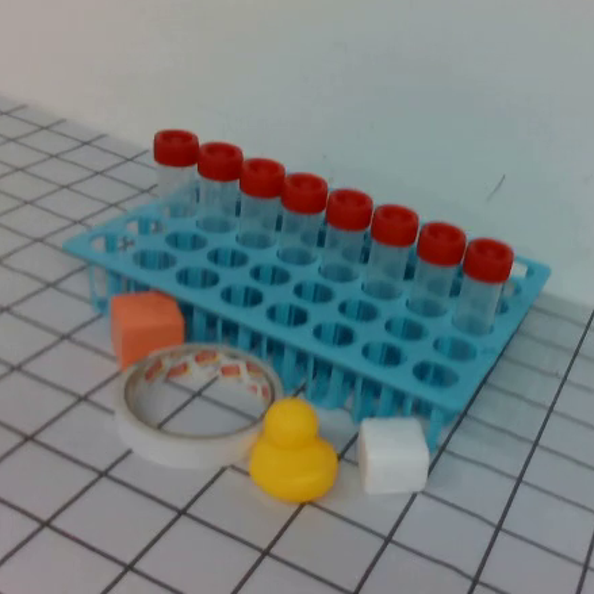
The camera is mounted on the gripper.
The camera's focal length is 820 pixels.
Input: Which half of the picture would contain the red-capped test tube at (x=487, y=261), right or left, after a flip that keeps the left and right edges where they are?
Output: right
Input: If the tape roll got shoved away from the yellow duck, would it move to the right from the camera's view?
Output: no
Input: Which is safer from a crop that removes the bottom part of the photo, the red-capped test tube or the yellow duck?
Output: the red-capped test tube
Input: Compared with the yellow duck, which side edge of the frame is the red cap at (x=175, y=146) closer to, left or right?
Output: left
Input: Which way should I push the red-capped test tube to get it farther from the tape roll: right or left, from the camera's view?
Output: right
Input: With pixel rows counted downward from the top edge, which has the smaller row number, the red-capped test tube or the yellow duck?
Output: the red-capped test tube
